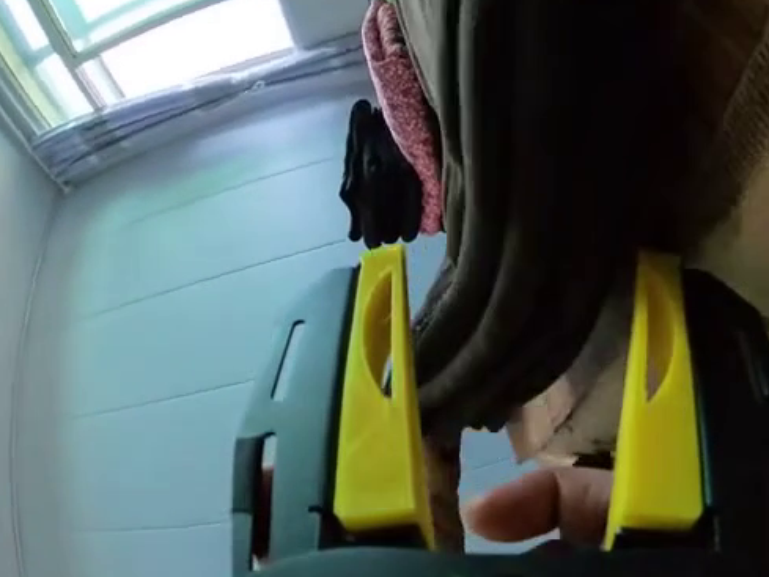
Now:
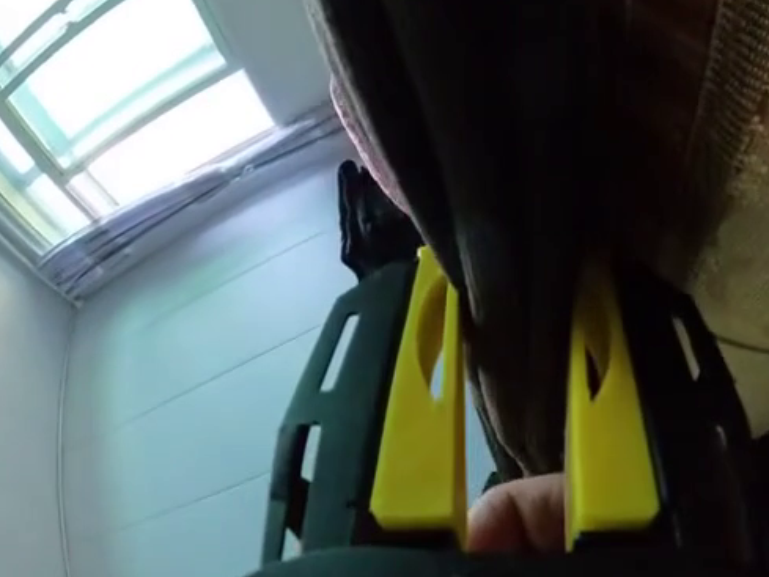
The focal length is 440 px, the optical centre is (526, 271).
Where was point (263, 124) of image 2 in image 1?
[283, 43]
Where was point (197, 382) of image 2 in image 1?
[173, 285]
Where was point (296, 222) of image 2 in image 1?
[298, 146]
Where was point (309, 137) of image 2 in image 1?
[326, 65]
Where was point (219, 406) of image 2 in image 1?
[191, 312]
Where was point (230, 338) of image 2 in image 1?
[213, 247]
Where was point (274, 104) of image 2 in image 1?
[298, 26]
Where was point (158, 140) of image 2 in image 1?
[176, 41]
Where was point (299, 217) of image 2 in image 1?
[302, 142]
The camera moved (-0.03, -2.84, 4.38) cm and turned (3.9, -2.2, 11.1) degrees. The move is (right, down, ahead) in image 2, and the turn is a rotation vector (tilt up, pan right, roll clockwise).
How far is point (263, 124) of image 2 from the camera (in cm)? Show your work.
In image 1: (283, 43)
Lens distortion: too large to triangulate
Depth ≈ 256.6 cm
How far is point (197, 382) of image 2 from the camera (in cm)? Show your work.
In image 1: (173, 285)
Lens distortion: too large to triangulate
Depth ≈ 202.0 cm
